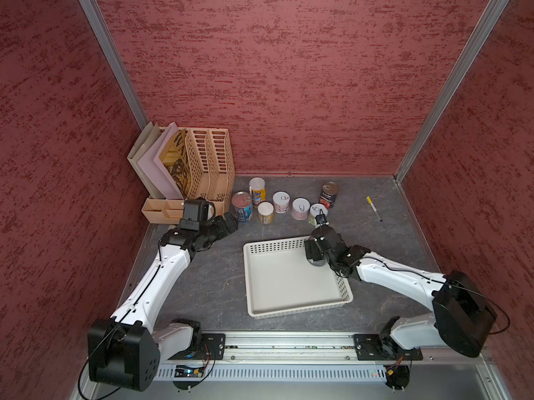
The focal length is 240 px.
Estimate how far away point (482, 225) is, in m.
0.78
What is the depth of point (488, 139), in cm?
76.0
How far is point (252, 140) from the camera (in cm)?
110.2
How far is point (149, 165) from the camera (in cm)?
90.4
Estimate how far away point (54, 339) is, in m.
0.62
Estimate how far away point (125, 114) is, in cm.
92.6
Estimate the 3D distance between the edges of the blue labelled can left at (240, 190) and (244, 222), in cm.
13.3
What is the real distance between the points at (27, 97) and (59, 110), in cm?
8.4
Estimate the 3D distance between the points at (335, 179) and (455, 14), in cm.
71.5
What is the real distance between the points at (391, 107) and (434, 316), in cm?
78.5
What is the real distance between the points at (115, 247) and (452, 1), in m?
1.34
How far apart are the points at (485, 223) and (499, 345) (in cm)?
36.4
